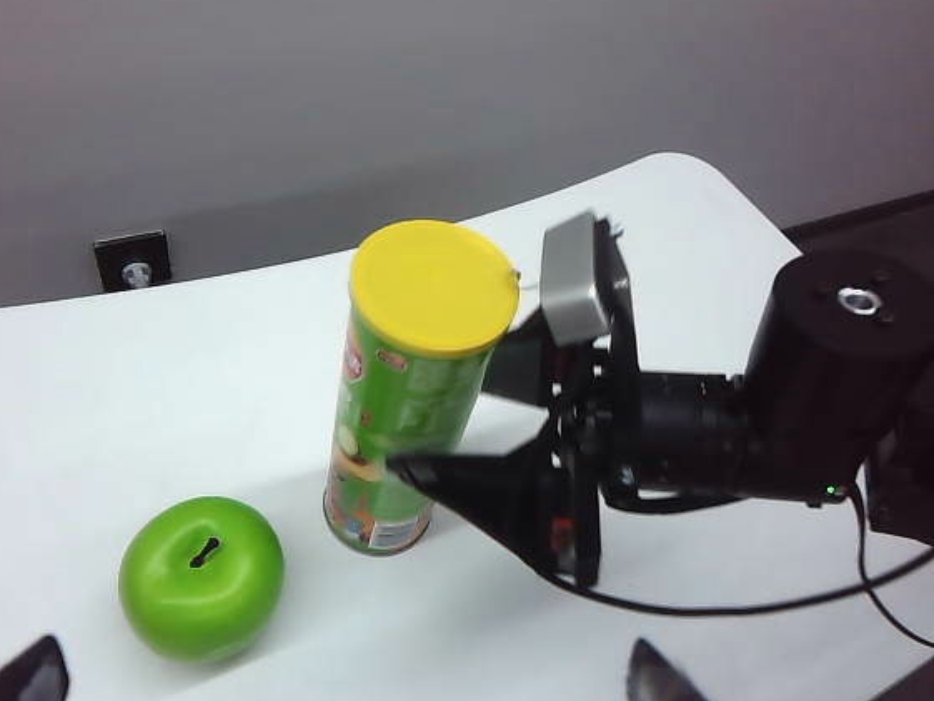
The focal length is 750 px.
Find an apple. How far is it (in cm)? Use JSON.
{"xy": [202, 573], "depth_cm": 36.7}
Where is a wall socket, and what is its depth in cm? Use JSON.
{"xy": [134, 262], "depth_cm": 100.3}
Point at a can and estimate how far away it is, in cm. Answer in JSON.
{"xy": [405, 378], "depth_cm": 30.4}
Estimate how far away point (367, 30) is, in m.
0.879
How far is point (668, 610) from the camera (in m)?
0.458
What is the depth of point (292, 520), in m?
0.461
